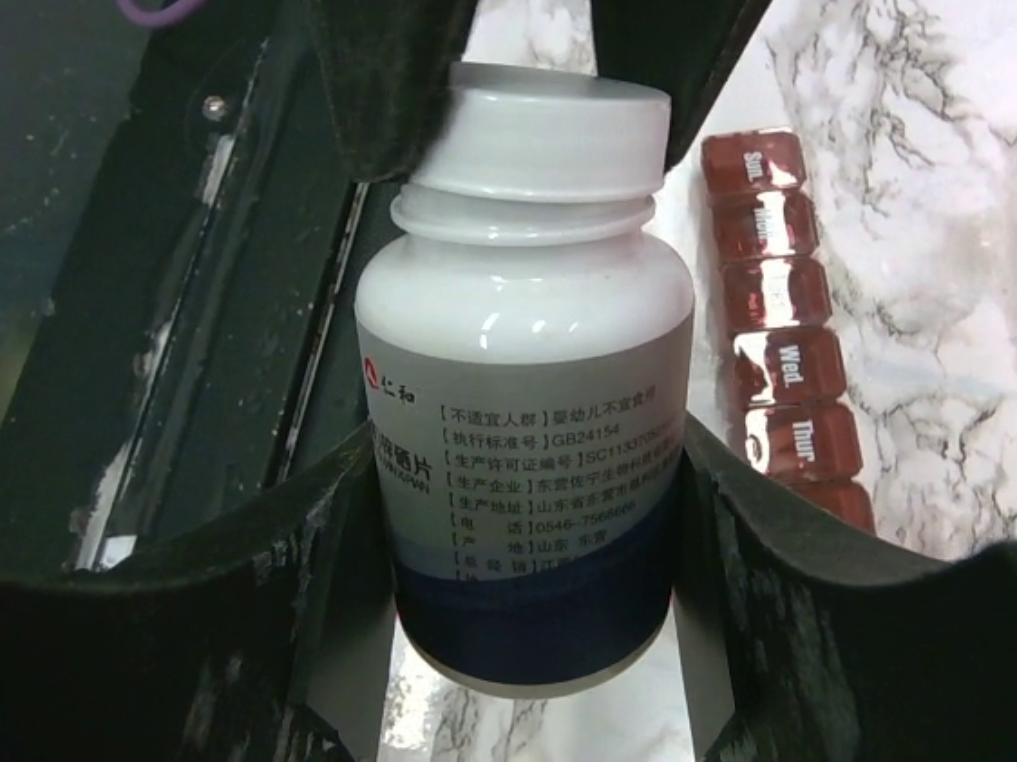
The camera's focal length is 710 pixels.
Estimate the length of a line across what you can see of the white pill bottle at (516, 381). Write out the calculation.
True size ~ 4.7 cm
Opposite edges: (363, 369), (685, 395)
Size in pixels = sqrt((685 - 363)**2 + (395 - 369)**2) = 323 px
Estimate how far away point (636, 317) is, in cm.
9.2
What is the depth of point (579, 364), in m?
0.09
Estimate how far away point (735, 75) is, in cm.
32.5
